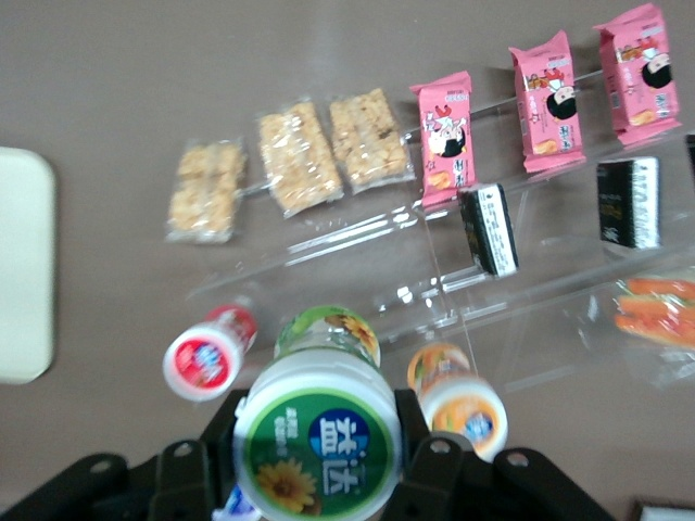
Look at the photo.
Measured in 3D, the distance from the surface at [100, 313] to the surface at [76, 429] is 15.3 cm.
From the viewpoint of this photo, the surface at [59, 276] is 48.1 cm away.
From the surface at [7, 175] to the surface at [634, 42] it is 66.3 cm.
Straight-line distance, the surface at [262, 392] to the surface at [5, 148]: 51.4 cm.
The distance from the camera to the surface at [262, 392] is 12.7 cm.
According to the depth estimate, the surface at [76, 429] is 50.9 cm from the camera.
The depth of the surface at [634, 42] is 39.0 cm.
